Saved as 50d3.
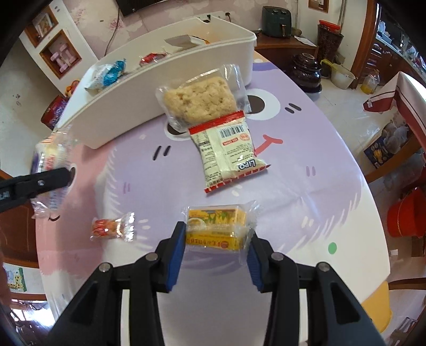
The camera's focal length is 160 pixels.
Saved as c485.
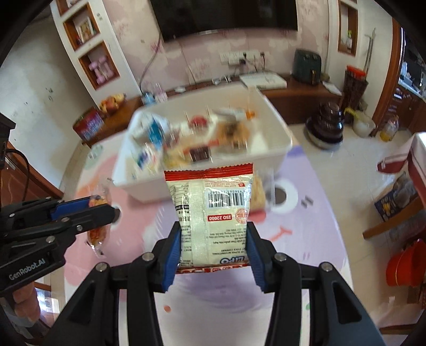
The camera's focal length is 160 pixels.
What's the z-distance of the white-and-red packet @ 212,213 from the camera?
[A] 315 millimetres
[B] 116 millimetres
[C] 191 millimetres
B
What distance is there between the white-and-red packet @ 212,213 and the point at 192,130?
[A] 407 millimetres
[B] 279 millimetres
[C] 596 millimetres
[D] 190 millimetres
B
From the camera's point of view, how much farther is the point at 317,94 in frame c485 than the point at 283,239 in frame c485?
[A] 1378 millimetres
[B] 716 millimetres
B
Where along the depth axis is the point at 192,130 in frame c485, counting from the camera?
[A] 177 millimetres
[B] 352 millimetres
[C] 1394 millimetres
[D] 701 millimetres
B
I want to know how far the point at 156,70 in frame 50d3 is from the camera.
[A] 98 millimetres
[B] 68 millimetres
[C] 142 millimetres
C
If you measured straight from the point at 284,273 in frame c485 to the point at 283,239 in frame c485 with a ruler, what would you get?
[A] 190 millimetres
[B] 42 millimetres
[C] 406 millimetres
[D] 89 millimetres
A
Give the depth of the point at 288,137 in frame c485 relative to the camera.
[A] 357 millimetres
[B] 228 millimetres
B
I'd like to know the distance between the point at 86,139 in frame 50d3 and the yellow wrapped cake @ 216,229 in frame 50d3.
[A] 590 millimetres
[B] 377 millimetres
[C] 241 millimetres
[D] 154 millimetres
C
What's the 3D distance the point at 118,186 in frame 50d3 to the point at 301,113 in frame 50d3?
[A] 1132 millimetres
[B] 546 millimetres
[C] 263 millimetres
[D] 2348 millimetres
C
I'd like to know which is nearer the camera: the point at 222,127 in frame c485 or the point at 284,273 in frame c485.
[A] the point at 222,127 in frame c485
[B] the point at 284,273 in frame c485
B
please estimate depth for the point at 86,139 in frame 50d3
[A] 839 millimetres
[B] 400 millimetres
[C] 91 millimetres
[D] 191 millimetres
D
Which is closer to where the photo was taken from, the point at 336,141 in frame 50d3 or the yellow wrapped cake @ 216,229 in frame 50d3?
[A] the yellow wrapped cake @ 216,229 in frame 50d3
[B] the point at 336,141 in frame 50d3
A
